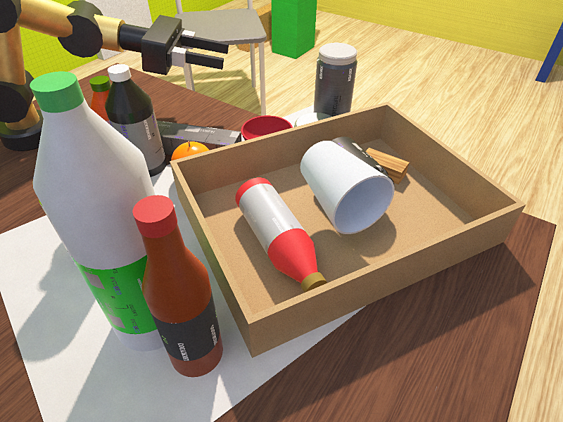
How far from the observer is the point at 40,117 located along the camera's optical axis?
2.495 feet

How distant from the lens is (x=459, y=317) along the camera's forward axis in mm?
501

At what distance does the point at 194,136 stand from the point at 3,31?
317mm

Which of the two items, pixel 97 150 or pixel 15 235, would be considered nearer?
pixel 97 150

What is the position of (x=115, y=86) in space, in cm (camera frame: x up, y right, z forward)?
(18.3, -24.5, 59.3)

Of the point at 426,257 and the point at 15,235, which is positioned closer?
the point at 426,257

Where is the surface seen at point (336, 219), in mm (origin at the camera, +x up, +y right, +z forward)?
(-11, 73, 534)

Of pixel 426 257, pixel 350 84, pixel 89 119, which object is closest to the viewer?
pixel 89 119

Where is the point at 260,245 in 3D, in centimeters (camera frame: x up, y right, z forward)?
(-4.9, -3.1, 57.8)

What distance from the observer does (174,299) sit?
1.130ft

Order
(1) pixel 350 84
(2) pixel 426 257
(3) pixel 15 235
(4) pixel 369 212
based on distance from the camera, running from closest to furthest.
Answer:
(2) pixel 426 257 < (4) pixel 369 212 < (3) pixel 15 235 < (1) pixel 350 84

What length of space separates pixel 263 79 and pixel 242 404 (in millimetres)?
1893

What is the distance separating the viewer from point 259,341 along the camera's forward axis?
0.443 metres

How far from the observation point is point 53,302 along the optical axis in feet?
1.681

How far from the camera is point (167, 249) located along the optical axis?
0.318 m

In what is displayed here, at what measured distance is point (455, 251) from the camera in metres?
0.530

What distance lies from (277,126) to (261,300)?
0.382 meters

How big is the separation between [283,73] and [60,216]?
2.534 metres

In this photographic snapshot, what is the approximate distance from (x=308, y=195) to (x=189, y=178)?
190 millimetres

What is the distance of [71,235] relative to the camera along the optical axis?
32.9 centimetres

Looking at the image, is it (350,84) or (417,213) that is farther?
(350,84)

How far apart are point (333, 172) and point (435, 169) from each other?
0.810 feet

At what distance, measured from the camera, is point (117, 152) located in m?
0.314
